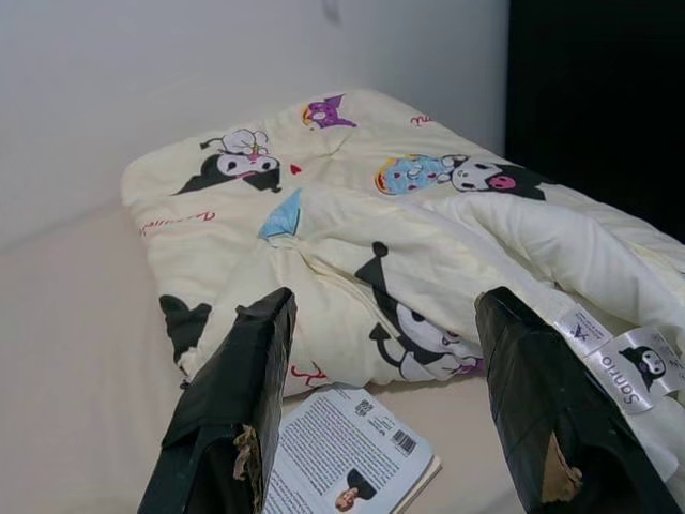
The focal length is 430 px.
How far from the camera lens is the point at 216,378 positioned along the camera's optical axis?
0.072 m

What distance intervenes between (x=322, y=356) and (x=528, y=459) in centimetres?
35.6

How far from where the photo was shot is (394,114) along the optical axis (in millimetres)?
897

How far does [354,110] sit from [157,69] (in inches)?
15.59

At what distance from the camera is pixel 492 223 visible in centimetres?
45.4

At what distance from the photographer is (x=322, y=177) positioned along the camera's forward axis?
76.3cm

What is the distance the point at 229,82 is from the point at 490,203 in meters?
0.661

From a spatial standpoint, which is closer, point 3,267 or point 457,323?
point 457,323

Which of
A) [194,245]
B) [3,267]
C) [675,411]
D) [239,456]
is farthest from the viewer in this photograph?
[3,267]

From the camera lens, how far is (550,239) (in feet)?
1.373

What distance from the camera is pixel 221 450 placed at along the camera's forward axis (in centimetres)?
6.2

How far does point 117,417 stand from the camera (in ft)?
1.633

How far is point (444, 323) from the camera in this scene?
40.8 cm

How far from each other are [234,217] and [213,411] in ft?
2.127

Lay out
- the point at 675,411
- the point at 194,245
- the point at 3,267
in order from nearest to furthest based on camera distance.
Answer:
the point at 675,411
the point at 194,245
the point at 3,267

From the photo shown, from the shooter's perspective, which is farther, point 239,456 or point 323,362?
point 323,362

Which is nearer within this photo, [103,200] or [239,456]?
[239,456]

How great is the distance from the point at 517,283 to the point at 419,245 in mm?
97

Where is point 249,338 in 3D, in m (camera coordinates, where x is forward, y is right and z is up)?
(0.079, -0.017, -0.016)

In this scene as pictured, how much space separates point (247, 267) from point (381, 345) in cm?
17.4

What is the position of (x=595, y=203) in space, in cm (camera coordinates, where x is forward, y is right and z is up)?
(60.1, 35.4, 6.7)

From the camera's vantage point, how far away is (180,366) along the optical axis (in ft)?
1.668

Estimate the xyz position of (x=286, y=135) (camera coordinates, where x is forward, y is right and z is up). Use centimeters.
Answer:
(89.2, -11.4, 24.0)
